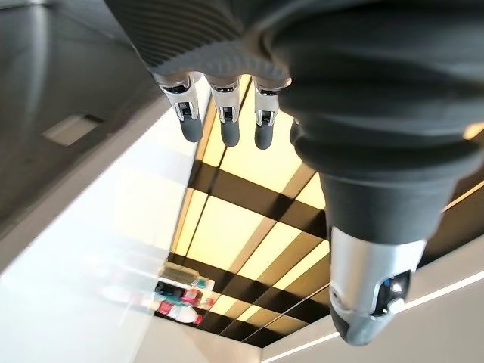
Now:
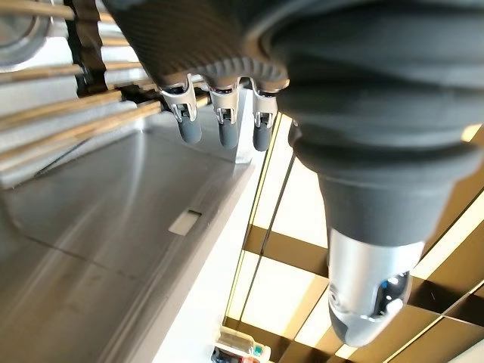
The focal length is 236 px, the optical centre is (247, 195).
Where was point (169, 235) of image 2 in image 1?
[42, 142]
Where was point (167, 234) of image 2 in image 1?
[38, 140]
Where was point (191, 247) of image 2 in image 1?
[74, 161]
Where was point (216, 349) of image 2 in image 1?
[160, 283]
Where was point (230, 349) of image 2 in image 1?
[174, 282]
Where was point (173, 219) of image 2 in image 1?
[55, 123]
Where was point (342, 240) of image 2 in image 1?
on the gripper
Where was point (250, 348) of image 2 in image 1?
[194, 281]
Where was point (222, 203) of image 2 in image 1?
[139, 114]
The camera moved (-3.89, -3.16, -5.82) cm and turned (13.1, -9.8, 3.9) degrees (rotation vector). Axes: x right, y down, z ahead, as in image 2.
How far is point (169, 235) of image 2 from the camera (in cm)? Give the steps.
In image 1: (42, 142)
Lens distortion: small
With the camera's turn undone = (42, 142) rotated by (-13.1, 9.8, -3.9) degrees = (106, 211)
Parallax in x = 106 − 169 = -63 px
Pixels from centre = 106 − 247 = -141 px
Depth = (focal length × move right − pixels from centre × move ahead) ÷ parallax = (236 × (-3.89) − (-141) × (-5.82)) ÷ (-63) = (-918.04 − 820.62) ÷ (-63) = -1738.66 ÷ (-63) = 27.6 cm
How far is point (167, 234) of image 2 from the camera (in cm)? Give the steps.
In image 1: (38, 140)
Lens distortion: small
With the camera's turn undone = (38, 140) rotated by (-13.1, 9.8, -3.9) degrees = (103, 209)
Parallax in x = 103 − 167 = -64 px
Pixels from centre = 103 − 247 = -144 px
Depth = (focal length × move right − pixels from centre × move ahead) ÷ parallax = (236 × (-3.89) − (-144) × (-5.82)) ÷ (-64) = (-918.04 − 838.08) ÷ (-64) = -1756.12 ÷ (-64) = 27.4 cm
